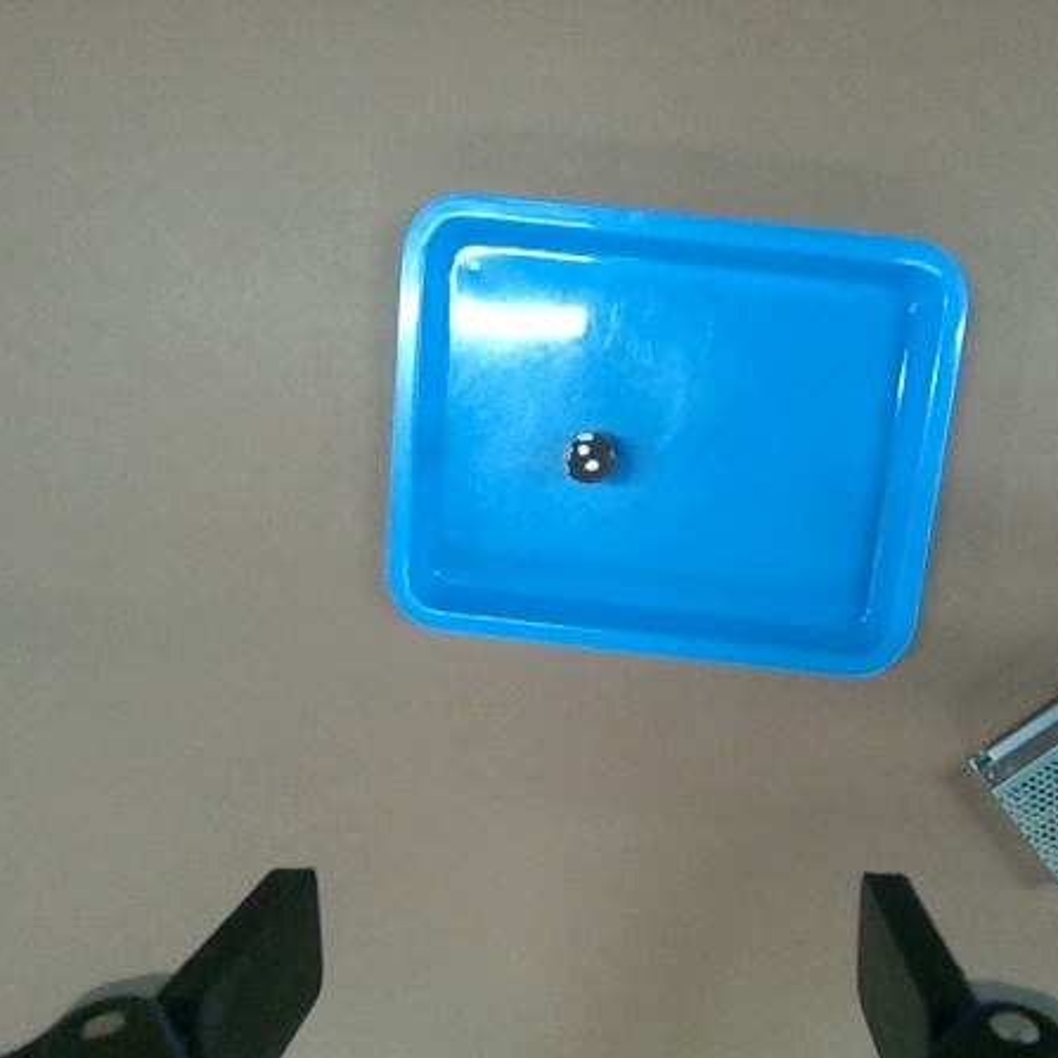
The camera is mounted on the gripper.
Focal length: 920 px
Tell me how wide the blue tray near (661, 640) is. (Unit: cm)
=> approx. 33.5 centimeters
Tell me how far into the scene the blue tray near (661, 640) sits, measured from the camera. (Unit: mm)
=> approx. 580 millimeters
